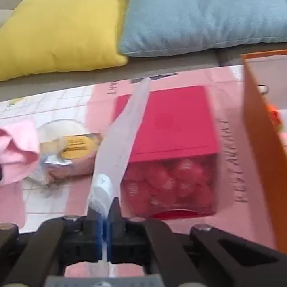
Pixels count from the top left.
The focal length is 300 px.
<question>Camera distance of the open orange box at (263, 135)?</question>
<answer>Maybe 36.9cm.</answer>
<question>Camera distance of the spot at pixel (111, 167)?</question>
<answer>Maybe 13.5cm.</answer>
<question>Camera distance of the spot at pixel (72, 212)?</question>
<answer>Maybe 42.6cm.</answer>
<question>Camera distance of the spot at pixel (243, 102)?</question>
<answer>Maybe 46.5cm.</answer>
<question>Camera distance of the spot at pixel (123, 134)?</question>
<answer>Maybe 14.6cm.</answer>
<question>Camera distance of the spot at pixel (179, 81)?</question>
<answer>Maybe 61.0cm.</answer>
